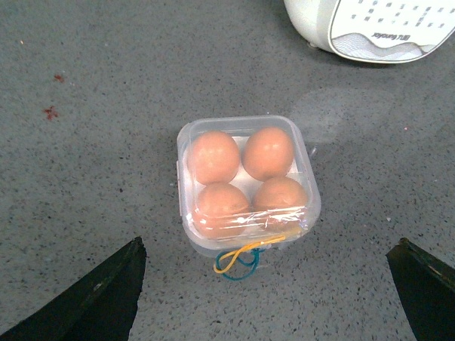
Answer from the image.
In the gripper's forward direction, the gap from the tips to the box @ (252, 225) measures 9 cm.
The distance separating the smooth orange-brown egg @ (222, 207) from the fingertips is 11 cm.
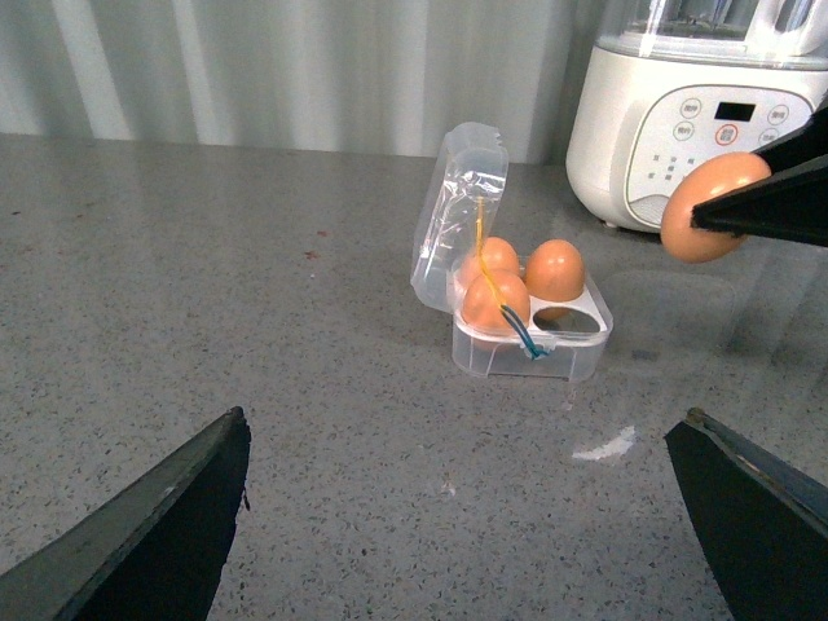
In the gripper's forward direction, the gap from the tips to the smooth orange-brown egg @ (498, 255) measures 24 cm.
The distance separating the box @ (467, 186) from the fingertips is 20 cm.
